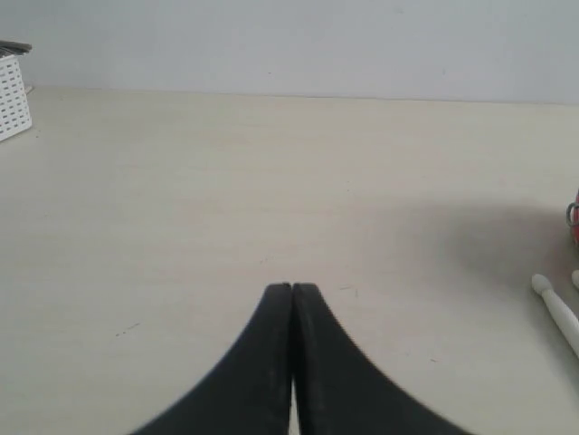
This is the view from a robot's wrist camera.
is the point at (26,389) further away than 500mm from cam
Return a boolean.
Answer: false
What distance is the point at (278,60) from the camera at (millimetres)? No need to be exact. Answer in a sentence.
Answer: The distance from the camera to the point at (278,60) is 642mm.
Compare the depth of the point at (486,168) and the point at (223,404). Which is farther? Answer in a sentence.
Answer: Comparing how far the point at (486,168) and the point at (223,404) are from the camera, the farther is the point at (486,168).
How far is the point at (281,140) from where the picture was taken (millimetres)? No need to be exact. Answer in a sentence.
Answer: The point at (281,140) appears at a camera distance of 559mm.
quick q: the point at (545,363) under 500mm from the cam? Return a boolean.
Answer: true
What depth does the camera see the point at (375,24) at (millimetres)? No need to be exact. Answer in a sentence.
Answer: The range from the camera to the point at (375,24) is 612mm.
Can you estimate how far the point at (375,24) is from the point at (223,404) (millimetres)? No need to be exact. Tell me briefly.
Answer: Straight-line distance, the point at (223,404) to the point at (375,24): 621mm.
